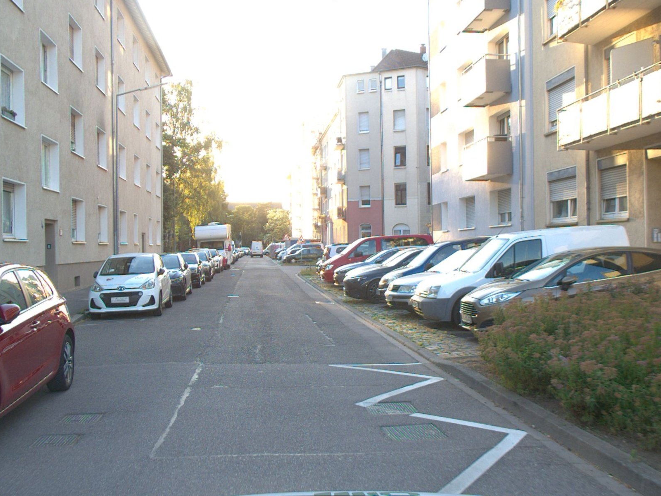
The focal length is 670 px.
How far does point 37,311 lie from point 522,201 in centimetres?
1906

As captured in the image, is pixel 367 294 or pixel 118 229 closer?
pixel 367 294

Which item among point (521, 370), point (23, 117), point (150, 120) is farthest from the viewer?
point (150, 120)

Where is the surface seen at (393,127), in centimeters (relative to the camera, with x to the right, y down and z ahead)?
(610, -1115, 6455)

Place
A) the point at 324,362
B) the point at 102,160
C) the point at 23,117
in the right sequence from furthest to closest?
the point at 102,160, the point at 23,117, the point at 324,362

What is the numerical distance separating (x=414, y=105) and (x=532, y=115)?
1646 inches

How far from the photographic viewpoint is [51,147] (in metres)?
22.1

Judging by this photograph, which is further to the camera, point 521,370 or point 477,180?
point 477,180

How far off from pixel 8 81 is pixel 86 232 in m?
7.97

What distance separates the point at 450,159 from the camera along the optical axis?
31.6m

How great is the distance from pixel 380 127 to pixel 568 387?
60.4 metres

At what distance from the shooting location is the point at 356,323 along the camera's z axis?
14.8 meters

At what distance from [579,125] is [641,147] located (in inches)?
62.0

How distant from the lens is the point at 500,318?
344 inches

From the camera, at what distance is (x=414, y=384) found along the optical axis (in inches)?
318

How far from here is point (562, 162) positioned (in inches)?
810

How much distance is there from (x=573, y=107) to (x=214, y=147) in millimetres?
45944

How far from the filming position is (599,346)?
5.89 meters

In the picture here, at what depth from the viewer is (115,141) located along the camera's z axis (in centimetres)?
3078

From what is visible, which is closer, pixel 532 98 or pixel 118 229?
pixel 532 98

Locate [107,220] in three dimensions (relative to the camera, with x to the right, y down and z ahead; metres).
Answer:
(-9.83, -1.15, 29.35)

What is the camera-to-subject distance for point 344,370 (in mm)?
8984

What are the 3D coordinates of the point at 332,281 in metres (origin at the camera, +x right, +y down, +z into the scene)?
(0.07, 1.27, 26.68)
